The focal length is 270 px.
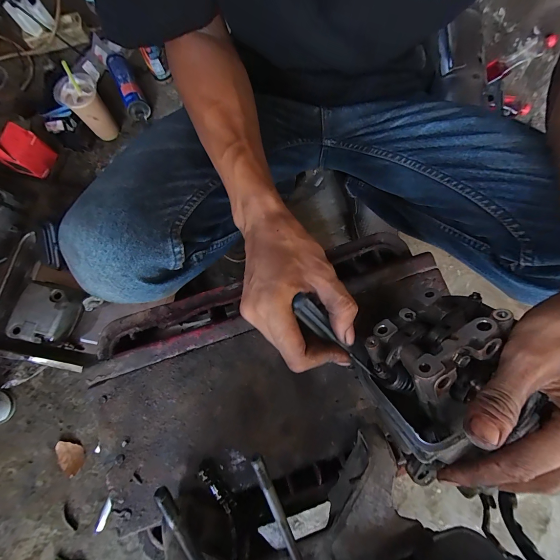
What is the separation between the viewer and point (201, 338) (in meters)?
0.302

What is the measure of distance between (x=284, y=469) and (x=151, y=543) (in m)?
0.165

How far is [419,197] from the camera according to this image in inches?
14.15

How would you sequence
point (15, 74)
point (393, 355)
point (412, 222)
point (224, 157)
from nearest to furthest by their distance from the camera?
point (393, 355)
point (224, 157)
point (412, 222)
point (15, 74)

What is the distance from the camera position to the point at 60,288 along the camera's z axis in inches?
21.20

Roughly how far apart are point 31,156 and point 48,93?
20.2cm

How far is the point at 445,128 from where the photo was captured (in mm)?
337

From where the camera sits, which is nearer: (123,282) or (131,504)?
(123,282)

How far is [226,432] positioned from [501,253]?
34.5cm

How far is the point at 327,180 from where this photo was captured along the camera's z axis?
0.652 m

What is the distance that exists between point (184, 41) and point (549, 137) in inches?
14.73

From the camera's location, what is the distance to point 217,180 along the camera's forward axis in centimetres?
29.7

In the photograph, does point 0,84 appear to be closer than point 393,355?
No

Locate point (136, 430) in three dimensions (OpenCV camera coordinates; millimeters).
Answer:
(-153, 159, 288)

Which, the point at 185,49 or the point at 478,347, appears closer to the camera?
the point at 478,347

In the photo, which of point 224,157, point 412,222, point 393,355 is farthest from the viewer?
point 412,222

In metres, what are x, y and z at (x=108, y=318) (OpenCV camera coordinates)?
(-0.364, 0.081, 0.576)

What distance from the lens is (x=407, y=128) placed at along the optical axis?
363mm

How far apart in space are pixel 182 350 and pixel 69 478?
48.9 cm

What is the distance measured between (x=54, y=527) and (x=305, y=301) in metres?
0.713

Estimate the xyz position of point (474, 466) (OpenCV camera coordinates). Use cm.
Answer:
(13.2, 12.7, 18.4)

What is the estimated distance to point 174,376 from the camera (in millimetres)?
297

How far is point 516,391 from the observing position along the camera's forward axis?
17.0cm
